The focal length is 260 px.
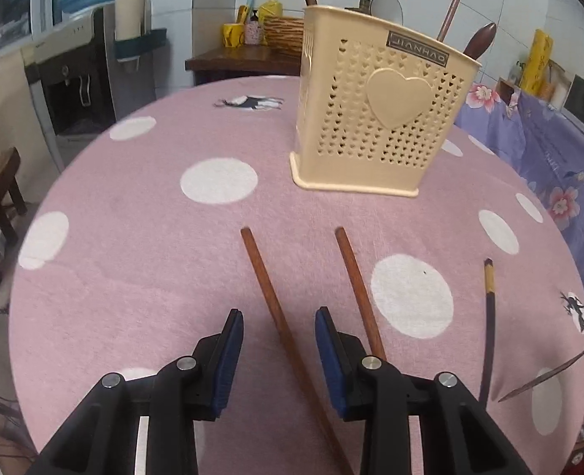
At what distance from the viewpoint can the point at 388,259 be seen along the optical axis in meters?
0.189

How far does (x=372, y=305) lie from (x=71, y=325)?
0.208m

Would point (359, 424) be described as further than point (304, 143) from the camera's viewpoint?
No

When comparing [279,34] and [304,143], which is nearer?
[304,143]

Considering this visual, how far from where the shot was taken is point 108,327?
0.126m

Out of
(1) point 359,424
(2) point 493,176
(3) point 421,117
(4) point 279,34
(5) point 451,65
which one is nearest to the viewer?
(1) point 359,424

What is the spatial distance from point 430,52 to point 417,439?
0.828 ft

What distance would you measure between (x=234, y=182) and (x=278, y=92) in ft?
0.905

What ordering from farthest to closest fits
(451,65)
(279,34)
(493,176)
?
(279,34) → (493,176) → (451,65)

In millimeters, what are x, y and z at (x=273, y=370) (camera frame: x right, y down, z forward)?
(-10, 73, 128)

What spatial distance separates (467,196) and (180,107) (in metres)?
0.426

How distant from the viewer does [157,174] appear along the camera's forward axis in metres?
0.225

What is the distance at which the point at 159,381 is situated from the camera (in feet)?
0.210

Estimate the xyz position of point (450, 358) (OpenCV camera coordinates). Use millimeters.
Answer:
(110, 81, 140)

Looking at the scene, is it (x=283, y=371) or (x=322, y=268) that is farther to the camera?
(x=322, y=268)

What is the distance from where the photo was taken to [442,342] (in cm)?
14.7

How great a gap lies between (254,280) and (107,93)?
2.538 feet

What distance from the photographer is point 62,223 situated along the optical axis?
0.171 metres

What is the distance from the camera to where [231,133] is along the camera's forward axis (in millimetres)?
288

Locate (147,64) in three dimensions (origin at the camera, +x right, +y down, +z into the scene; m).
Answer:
(-0.487, -0.606, 0.642)

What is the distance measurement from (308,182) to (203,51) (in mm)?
853

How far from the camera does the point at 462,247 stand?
21.1 centimetres

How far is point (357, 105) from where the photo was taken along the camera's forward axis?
0.558ft
